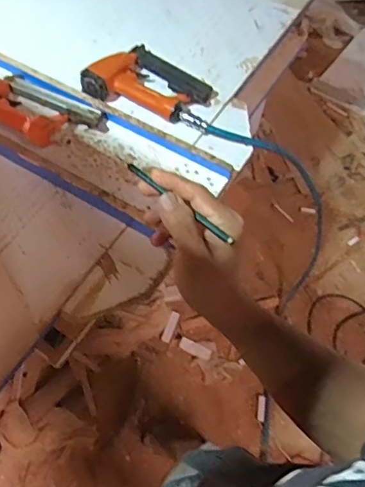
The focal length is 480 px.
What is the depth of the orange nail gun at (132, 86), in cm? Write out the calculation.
Opposite edges: (87, 66), (210, 103)
Real size ≈ 24.6 cm
Size in pixels = √((210 − 87)² + (103 − 66)²) = 128 px
Depth = focal length × real size / size in pixels = 480 × 24.6 / 128 = 92.2 cm
